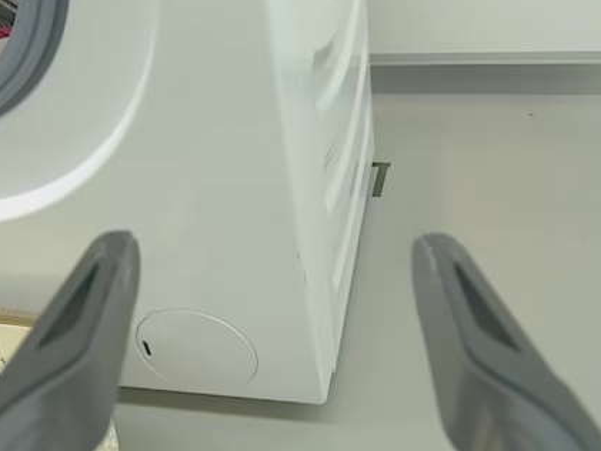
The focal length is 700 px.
**Find out if pixel 483,183 is farther than 600 mm from the camera
A. Yes B. No**
A.

**how far is it pixel 483,183 to pixel 383,9
A. 206 mm B. 131 mm C. 325 mm**
C.

**How far is pixel 389,331 from where the picture was taken?
A. 450 mm B. 785 mm**
B.

**What is the depth value of pixel 383,9?
A. 5341 mm B. 2435 mm C. 11717 mm D. 1110 mm**
D.

**Does pixel 56,403 lie farther from the camera than pixel 23,313?
A. No B. Yes**
A.

